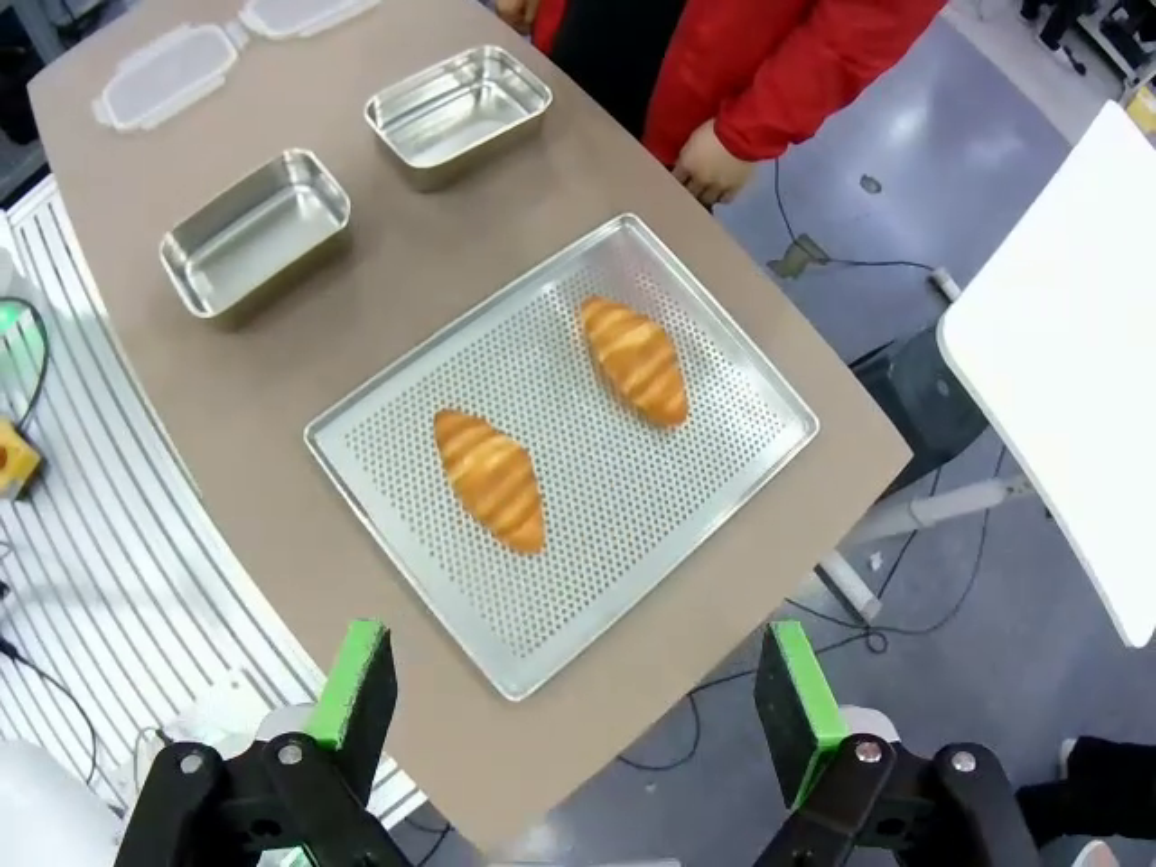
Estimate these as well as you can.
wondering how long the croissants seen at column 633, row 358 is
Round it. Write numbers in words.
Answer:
thirteen centimetres
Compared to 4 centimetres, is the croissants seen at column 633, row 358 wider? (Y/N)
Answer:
Y
